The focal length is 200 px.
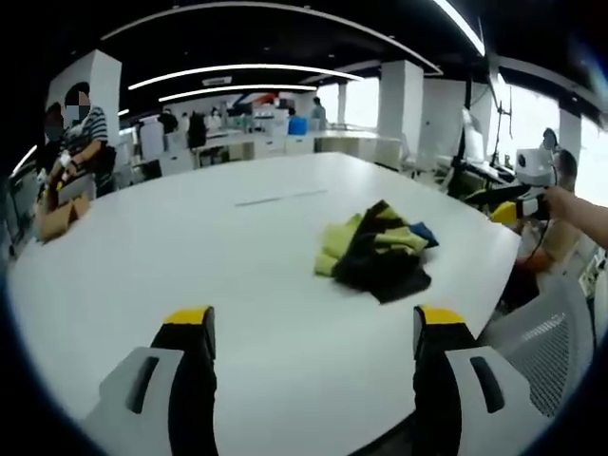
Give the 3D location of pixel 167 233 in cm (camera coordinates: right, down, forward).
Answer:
(-36.1, 2.0, 40.9)

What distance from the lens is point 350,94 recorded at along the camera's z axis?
4909mm

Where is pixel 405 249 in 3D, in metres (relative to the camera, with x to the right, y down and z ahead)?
(0.146, 0.038, 0.293)

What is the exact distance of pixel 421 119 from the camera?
136.60 inches

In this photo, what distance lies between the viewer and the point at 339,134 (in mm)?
2915

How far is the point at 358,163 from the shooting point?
1004 mm

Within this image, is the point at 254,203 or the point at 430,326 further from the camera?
the point at 254,203

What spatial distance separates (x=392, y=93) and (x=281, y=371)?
456.1cm

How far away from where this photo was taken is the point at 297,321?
245mm

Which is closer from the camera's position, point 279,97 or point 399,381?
point 399,381

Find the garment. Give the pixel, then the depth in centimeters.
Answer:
[373,253], 30.1 centimeters

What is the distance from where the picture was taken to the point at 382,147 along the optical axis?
3047mm

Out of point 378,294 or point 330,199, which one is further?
point 330,199

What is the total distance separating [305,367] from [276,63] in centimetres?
569.4

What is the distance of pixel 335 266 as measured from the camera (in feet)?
1.031

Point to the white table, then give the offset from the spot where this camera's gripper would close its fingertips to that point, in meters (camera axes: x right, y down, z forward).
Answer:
(190, 247), offset (-0.253, -0.004, 0.243)

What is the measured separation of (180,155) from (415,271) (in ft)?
8.241

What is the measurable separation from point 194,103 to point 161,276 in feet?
20.687

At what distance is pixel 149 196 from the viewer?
2.057 ft
